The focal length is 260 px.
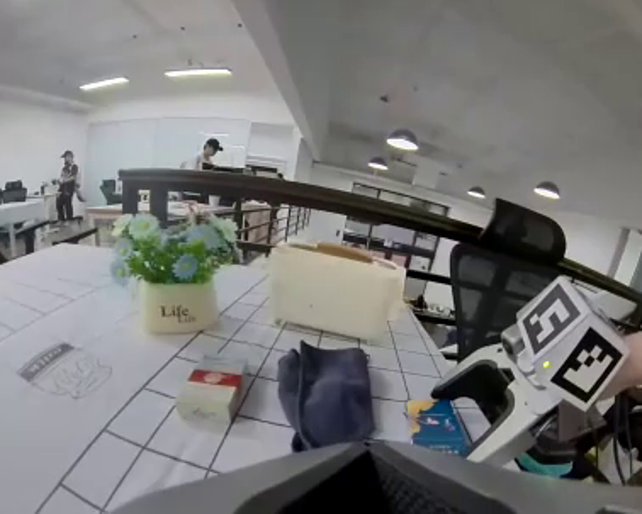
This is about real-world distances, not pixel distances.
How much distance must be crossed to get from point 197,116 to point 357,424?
5794 mm

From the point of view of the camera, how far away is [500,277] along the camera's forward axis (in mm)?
689

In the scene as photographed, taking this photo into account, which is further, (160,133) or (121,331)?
(160,133)

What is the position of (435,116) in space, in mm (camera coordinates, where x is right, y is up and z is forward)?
(1826, 2473, 3974)

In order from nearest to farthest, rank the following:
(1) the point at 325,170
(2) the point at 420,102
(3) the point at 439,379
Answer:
(3) the point at 439,379
(2) the point at 420,102
(1) the point at 325,170

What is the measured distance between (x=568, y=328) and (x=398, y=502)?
17.1 cm

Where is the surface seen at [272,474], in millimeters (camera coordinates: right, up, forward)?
(-18, -68, 63)

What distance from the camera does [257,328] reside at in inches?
16.15

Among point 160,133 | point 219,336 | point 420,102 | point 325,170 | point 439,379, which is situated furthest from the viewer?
point 325,170

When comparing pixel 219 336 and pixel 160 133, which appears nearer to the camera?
pixel 219 336

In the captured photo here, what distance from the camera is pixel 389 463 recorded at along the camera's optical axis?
0.233 ft

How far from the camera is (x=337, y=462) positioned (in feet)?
0.240

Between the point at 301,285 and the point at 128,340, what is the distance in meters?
0.270

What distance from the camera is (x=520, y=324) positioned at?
7.26 inches

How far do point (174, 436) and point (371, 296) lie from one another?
0.315 meters

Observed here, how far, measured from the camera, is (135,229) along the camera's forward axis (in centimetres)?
29.0

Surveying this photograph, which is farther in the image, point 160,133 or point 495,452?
point 160,133

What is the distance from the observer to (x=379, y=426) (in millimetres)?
229

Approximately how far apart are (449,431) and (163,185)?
1.068m

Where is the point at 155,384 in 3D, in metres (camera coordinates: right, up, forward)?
(-0.194, -0.134, 0.247)

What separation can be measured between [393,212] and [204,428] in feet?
2.609

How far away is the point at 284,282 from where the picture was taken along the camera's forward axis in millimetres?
406

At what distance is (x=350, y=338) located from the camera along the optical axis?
0.419 meters
